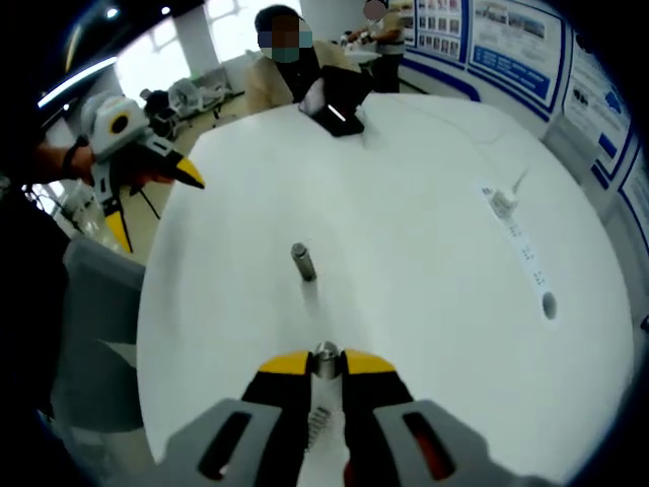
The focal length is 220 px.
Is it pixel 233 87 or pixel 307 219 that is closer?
pixel 307 219

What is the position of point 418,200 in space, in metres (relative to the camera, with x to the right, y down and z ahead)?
(0.126, -0.072, 0.273)

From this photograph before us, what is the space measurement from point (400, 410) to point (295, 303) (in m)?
0.174

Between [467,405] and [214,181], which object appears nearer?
[467,405]

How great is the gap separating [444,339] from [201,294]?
283 millimetres

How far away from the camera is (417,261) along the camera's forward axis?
227 millimetres

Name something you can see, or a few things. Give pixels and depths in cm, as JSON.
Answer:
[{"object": "held spring", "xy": [318, 423], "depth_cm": 15.0}]

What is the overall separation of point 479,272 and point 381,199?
0.529 feet

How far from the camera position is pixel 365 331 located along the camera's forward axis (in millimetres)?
194

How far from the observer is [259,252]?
253 mm

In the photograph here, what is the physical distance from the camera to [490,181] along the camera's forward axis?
0.944ft

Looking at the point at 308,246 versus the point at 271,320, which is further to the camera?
the point at 308,246

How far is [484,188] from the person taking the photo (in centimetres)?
27.9

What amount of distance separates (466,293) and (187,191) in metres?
0.491

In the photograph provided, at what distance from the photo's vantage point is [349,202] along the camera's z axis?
0.921 feet

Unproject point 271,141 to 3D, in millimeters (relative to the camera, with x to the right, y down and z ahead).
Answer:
(-119, -232, 395)

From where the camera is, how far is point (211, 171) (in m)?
0.367

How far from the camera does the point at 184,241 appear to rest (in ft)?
0.908
